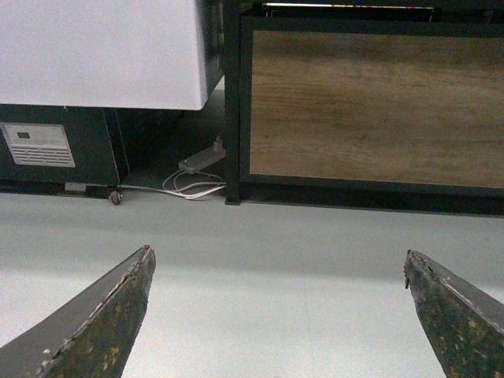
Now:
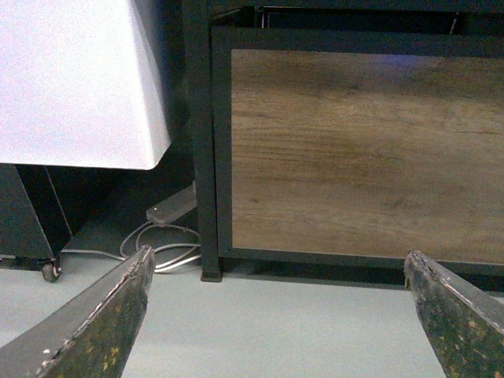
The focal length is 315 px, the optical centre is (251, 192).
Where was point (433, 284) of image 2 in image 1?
on the gripper
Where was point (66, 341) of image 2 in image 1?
on the gripper
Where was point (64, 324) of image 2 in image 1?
on the gripper
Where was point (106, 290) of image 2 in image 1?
on the gripper
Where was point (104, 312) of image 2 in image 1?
on the gripper
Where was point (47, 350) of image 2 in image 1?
on the gripper
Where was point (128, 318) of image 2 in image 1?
on the gripper
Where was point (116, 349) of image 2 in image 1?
on the gripper
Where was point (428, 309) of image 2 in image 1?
on the gripper
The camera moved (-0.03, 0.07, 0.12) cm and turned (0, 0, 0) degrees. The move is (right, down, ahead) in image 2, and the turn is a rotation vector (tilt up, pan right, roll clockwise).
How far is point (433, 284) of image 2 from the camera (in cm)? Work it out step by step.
Same point in image 1: it moves with the camera, so can't triangulate
Estimated depth ≈ 8.5 cm
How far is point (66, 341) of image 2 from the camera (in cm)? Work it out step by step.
Same point in image 1: it moves with the camera, so can't triangulate
Estimated depth ≈ 6.1 cm
